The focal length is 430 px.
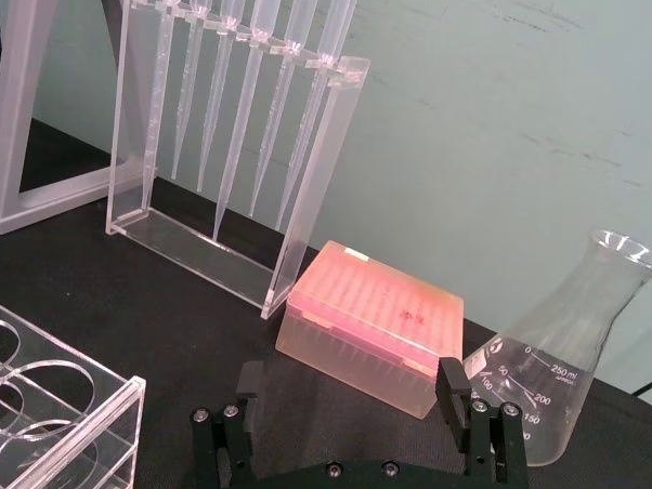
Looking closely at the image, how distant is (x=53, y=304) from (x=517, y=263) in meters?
0.640

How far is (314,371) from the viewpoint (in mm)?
293

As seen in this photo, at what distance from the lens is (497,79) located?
22.73 inches

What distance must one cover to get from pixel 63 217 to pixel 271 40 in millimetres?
229

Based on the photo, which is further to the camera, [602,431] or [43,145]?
[43,145]

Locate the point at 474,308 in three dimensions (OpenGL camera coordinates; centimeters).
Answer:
(26.2, -11.4, -75.4)

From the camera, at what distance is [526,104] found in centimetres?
58.0

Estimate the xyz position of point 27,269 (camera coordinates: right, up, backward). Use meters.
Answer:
(-0.206, -0.018, -0.288)

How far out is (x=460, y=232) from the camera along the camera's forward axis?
0.695 metres

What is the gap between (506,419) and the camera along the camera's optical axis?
135mm

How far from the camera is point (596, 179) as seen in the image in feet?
1.953

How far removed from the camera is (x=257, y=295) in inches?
13.21

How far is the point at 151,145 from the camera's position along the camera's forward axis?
1.047 ft

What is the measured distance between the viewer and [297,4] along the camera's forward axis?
0.243m

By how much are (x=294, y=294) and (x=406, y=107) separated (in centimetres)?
45.0

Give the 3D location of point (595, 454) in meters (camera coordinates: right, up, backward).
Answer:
(0.195, -0.153, -0.311)

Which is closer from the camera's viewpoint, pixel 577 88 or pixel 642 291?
pixel 577 88

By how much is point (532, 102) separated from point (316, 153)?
1.468 ft

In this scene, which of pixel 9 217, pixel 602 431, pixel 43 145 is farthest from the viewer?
pixel 43 145

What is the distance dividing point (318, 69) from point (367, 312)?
0.506 ft

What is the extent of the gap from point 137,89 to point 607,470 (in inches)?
16.80

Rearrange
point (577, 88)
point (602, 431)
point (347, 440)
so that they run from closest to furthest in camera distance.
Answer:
1. point (347, 440)
2. point (602, 431)
3. point (577, 88)

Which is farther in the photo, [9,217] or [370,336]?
[9,217]
